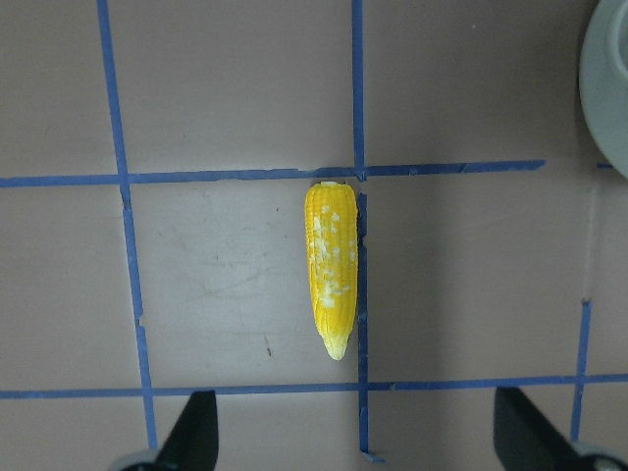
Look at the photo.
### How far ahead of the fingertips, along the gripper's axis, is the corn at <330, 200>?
259 millimeters

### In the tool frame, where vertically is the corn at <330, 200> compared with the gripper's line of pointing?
62 millimeters up

